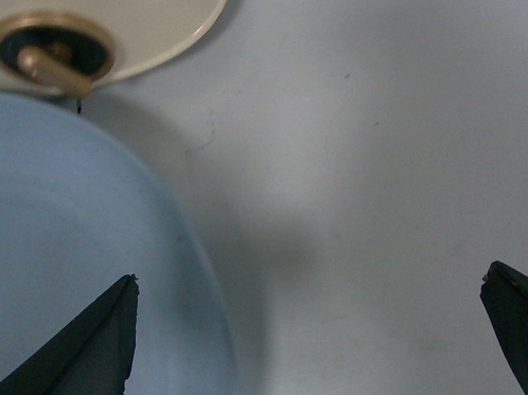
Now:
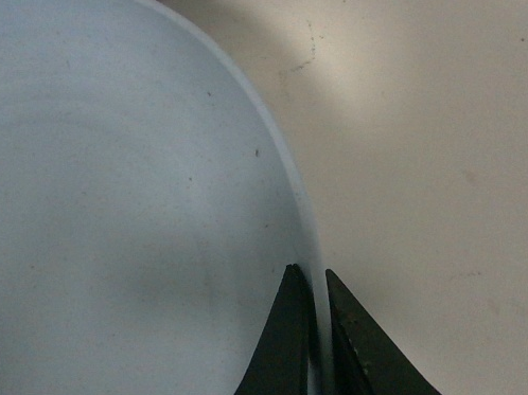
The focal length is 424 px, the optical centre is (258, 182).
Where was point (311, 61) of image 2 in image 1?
[211, 142]
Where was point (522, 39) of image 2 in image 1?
[375, 122]
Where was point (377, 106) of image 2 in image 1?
[264, 177]
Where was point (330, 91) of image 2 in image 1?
[226, 166]
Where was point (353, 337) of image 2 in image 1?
on the gripper
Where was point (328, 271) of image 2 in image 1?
on the gripper
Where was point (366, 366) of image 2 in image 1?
on the gripper
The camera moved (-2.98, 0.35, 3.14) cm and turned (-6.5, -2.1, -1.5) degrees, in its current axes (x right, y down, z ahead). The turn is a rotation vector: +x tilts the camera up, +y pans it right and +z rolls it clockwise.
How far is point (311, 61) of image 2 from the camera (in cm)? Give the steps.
Match in image 1: (211, 142)
Lens distortion: small
With the camera's turn undone = (211, 142) rotated by (6.5, 2.1, 1.5) degrees = (228, 92)
Disparity in x = 228 - 311 = -83 px
Pixels from centre = 228 - 258 = -30 px
Depth = (focal length * move right - pixels from centre * move ahead) / disparity = (424 * (-2.98) - (-30) * 3.14) / (-83) = (-1263.52 - (-94.2)) / (-83) = -1169.32 / (-83) = 14.1 cm
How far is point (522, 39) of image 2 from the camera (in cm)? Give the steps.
Match in image 1: (375, 122)
Lens distortion: small
With the camera's turn undone = (375, 122) rotated by (6.5, 2.1, 1.5) degrees = (397, 74)
Disparity in x = 397 - 522 = -125 px
Pixels from centre = 397 - 258 = 139 px
Depth = (focal length * move right - pixels from centre * move ahead) / disparity = (424 * (-2.98) - 139 * 3.14) / (-125) = (-1263.52 - 436.46) / (-125) = -1699.98 / (-125) = 13.6 cm
